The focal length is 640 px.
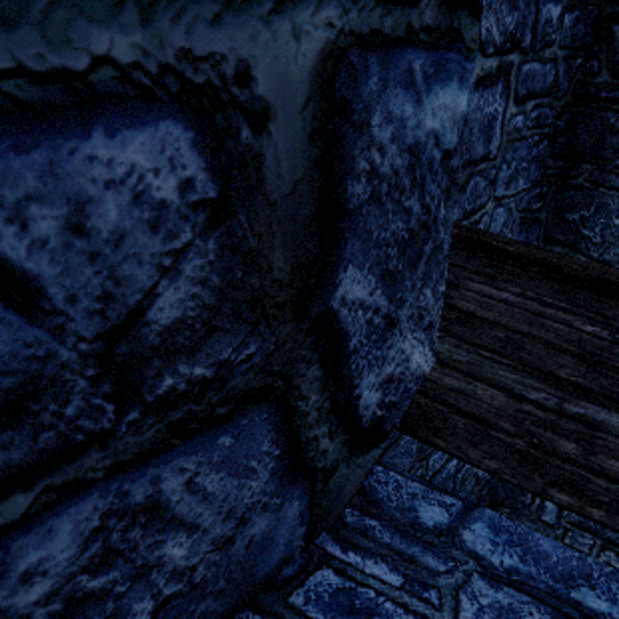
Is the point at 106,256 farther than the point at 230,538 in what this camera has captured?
No

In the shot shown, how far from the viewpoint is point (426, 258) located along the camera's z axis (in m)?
1.34

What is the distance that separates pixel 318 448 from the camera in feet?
4.01

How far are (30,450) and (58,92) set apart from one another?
1.18 ft

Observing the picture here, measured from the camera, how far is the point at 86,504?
0.82 metres

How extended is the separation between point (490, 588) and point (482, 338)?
40.9 inches

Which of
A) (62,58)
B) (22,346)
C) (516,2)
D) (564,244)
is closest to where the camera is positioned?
(62,58)

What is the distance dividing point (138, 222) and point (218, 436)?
1.17ft

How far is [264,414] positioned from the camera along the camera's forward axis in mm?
1049

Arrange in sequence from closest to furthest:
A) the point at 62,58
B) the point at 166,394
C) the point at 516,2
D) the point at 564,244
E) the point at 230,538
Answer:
the point at 62,58
the point at 166,394
the point at 230,538
the point at 516,2
the point at 564,244

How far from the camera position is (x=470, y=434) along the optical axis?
166 centimetres

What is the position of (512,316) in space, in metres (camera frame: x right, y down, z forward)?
(0.75, 0.03, 2.28)

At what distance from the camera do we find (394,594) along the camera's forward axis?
4.02 ft

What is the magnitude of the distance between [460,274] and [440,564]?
152 centimetres

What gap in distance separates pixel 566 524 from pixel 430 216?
8482mm

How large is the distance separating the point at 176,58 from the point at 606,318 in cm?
204

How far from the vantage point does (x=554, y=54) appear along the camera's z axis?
5.83m

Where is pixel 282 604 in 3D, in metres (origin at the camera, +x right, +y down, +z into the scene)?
(-0.05, 0.57, 1.22)

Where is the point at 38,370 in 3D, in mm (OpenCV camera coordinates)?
(-266, 67, 717)

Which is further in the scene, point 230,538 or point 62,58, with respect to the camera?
point 230,538

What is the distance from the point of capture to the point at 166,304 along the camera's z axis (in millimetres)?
823

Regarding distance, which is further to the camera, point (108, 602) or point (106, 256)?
point (108, 602)

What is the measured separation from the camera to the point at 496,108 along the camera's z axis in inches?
205
